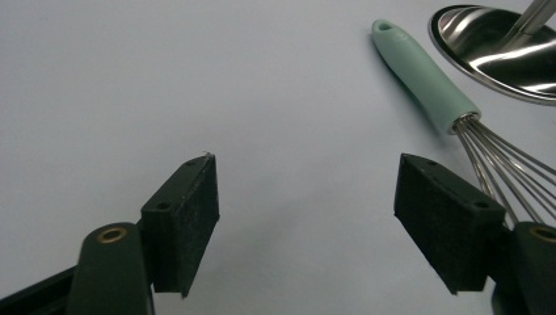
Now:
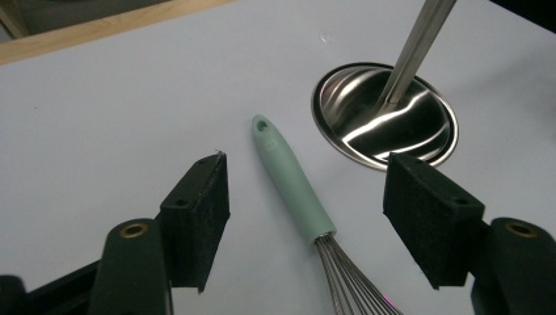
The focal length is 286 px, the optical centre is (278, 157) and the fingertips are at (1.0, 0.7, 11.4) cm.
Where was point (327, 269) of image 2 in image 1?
[471, 157]
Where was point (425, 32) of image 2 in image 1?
out of view
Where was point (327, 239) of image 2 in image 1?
[470, 122]
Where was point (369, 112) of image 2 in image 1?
[500, 38]
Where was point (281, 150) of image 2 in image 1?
[408, 42]
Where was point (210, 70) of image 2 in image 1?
out of view
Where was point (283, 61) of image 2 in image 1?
out of view
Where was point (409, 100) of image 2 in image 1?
[548, 37]
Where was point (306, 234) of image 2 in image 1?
[441, 118]
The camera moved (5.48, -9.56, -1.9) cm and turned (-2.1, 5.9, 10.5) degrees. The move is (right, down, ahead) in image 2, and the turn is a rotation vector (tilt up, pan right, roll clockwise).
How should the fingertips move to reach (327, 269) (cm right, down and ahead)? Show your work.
Same point in image 1: (471, 157)
Lens distortion: small
With the camera's turn undone = (471, 157) rotated by (2.1, -5.9, -10.5) degrees = (427, 116)
Shift in y = 116 - 269 = -153 px
Pixels from centre = 116 - 157 = -41 px
Depth = (focal length · move down - pixels from centre · move ahead) / shift = (286 · (-9.56) - (-41) · (-1.9)) / (-153) = (-2734.16 - 77.9) / (-153) = -2812.06 / (-153) = 18.4 cm
Right of the camera = (x - centre x) · depth / focal length = (327 - 278) · 18.4 / 286 = 3.2 cm
Down from the camera = (y - centre y) · depth / focal length = (269 - 157) · 18.4 / 286 = 7.2 cm
From the fingertips = (right, down, depth) - fingertips = (3.2, 7.2, 18.4) - (1.0, 0.7, 11.4) = (2.2, 6.5, 7.0) cm
Between the fingers? no
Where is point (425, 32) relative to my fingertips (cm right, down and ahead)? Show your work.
Same point in image 1: out of view, so can't triangulate
Depth ≈ 21.1 cm
Right of the camera ≈ 11.0 cm
Down from the camera ≈ -9.4 cm
From the fingertips = (right, down, depth) - fingertips = (11.0, -9.4, 21.1) - (1.0, 0.7, 11.4) = (10.0, -10.1, 9.7) cm
Between the fingers? no
